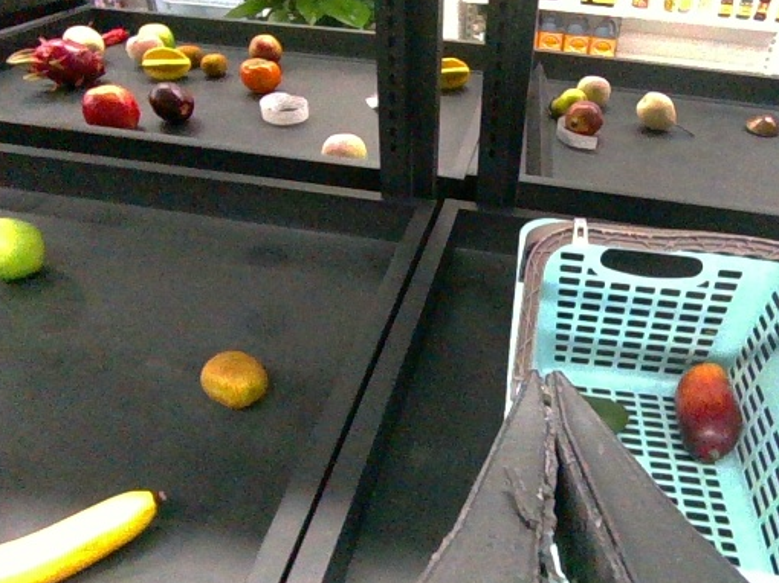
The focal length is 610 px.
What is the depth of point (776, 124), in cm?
149.1
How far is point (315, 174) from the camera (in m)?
0.995
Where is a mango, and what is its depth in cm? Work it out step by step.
Pixel: (706, 411)
Endpoints: (692, 367), (722, 457)
Span in pixels = sqrt((722 - 692)^2 + (457 - 367)^2) = 95 px
Actual span ≈ 10.1 cm
Distance from the camera = focal length * actual span / span in pixels = 610 * 10.1 / 95 = 64.9 cm
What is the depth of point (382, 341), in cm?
68.3
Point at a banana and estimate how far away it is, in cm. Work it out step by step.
Pixel: (63, 550)
Endpoints: (63, 519), (84, 570)
Span in pixels = sqrt((84 - 63)^2 + (570 - 519)^2) = 55 px
Actual span ≈ 4.6 cm
Distance from the camera = focal length * actual span / span in pixels = 610 * 4.6 / 55 = 51.0 cm
